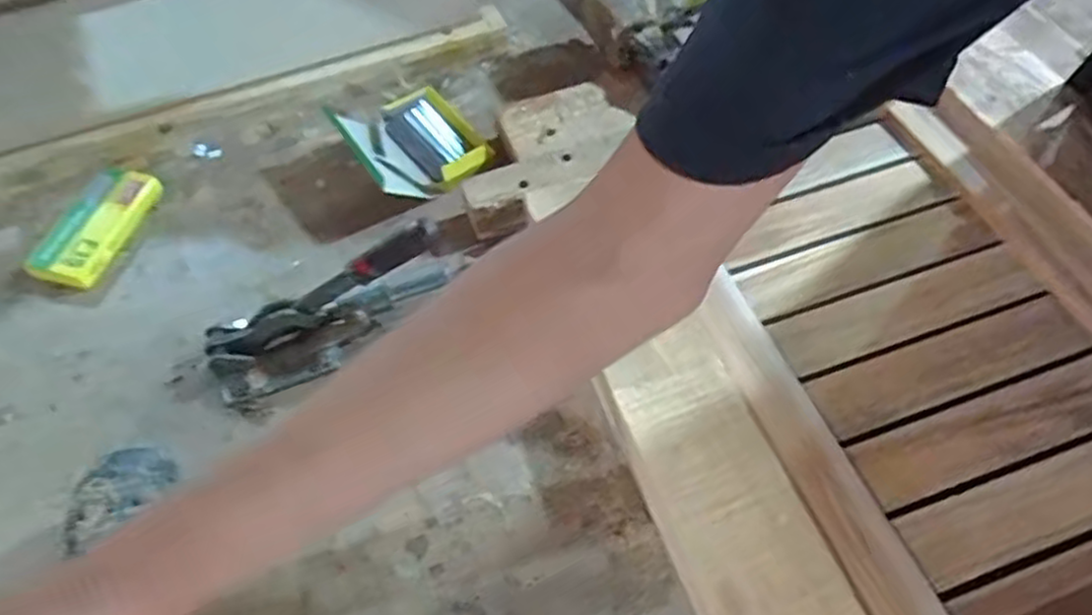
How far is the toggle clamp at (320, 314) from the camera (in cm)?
54.7
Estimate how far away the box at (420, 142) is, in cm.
67.6
